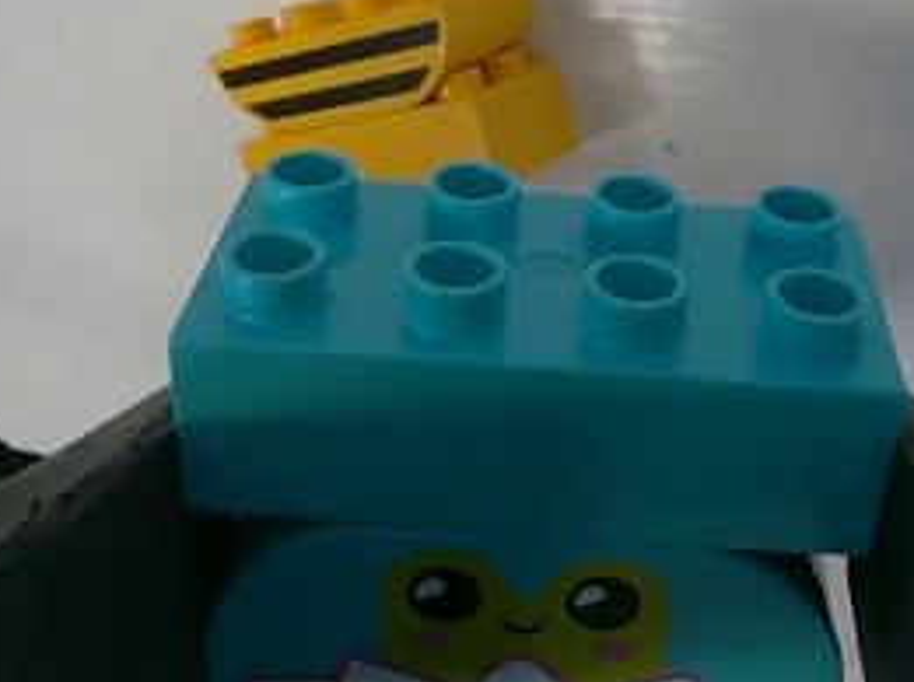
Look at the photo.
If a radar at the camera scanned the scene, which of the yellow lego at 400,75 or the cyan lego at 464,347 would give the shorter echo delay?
the cyan lego
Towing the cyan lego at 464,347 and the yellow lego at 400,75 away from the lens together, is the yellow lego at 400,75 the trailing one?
no
